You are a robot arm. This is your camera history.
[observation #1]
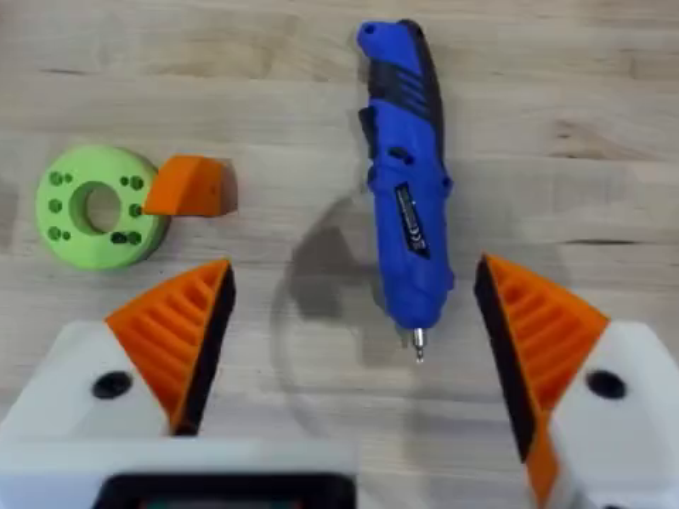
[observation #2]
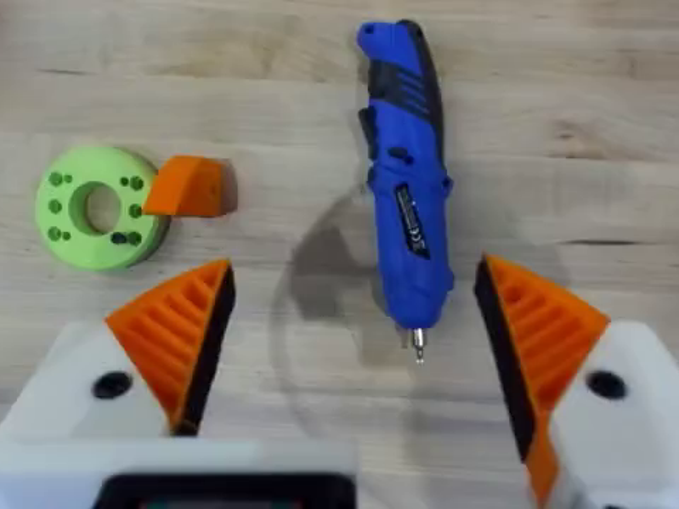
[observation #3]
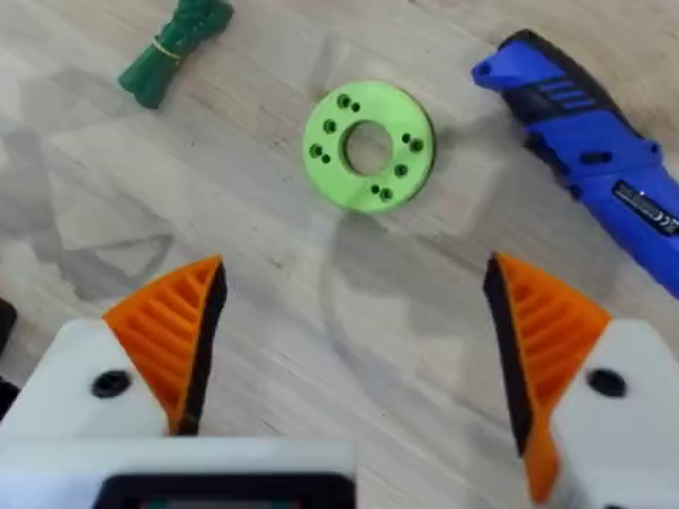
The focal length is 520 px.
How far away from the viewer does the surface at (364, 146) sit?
0.368 metres
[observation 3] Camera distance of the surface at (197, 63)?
0.383 metres
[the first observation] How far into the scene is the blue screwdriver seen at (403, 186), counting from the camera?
0.329 metres
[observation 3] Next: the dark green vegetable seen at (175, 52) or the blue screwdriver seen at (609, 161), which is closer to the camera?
The blue screwdriver
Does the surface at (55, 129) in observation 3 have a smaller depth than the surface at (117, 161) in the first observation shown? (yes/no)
No
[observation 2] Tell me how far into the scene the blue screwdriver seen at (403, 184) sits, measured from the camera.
0.329 metres
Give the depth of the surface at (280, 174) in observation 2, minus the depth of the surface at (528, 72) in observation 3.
0.069 metres
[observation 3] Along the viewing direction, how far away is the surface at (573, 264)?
0.357 metres
